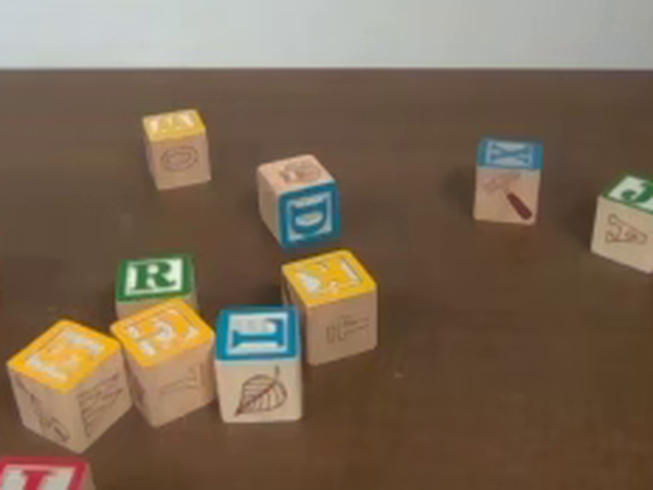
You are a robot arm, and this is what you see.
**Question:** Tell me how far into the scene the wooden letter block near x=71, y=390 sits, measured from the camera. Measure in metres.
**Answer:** 0.319 metres

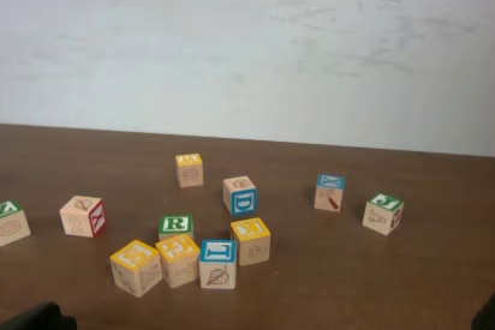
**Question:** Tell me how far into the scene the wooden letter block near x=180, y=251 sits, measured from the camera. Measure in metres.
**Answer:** 0.337 metres

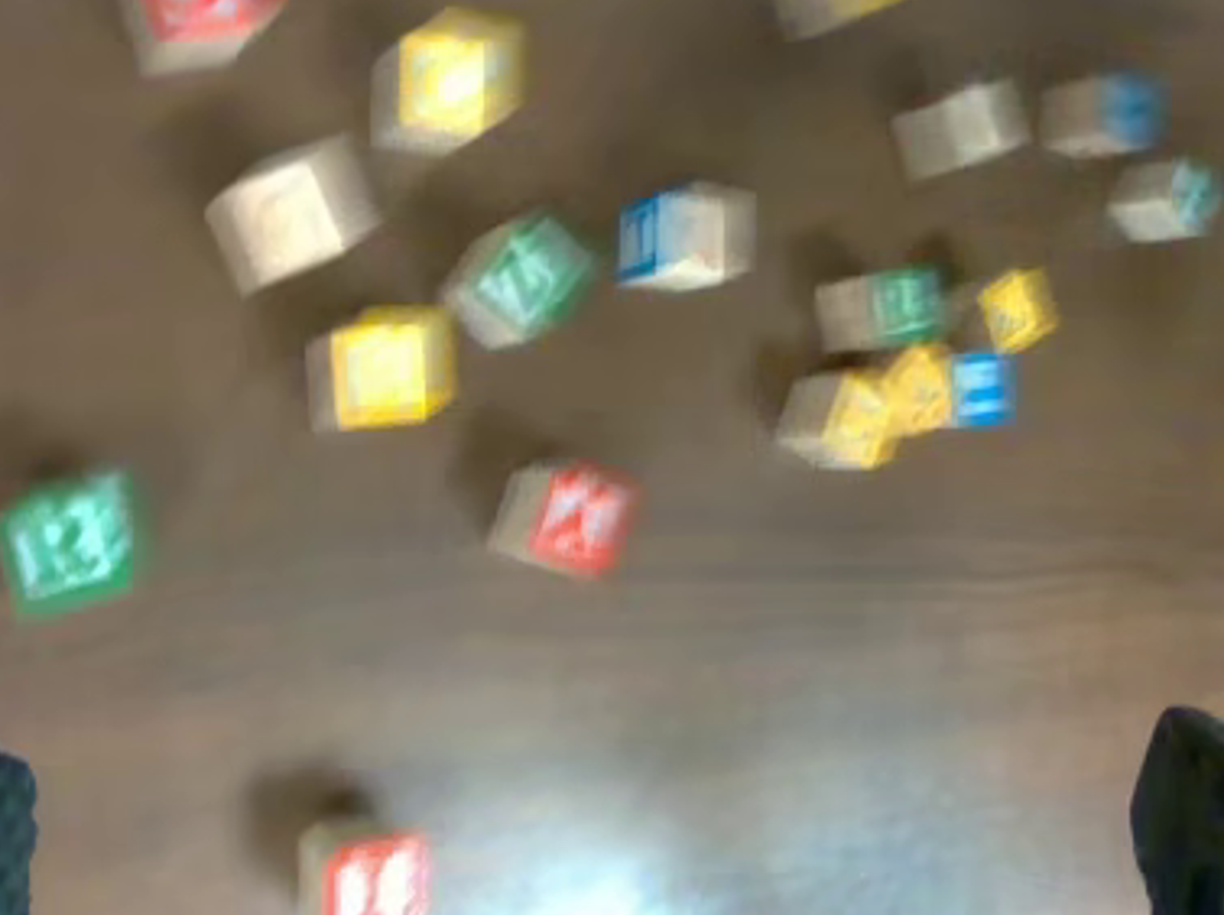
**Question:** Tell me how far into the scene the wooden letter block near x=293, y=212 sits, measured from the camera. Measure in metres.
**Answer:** 0.324 metres

